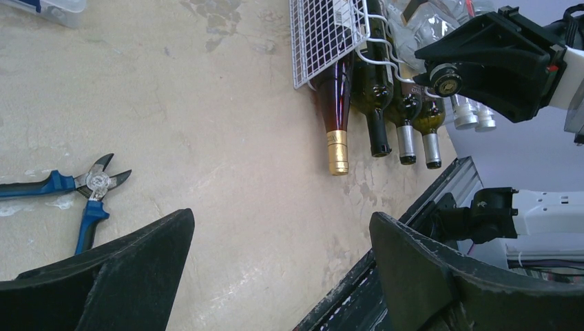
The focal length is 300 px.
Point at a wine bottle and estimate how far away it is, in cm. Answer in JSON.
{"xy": [402, 112], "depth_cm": 54.8}
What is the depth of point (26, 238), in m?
0.238
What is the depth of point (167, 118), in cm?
33.1
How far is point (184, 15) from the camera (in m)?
0.376
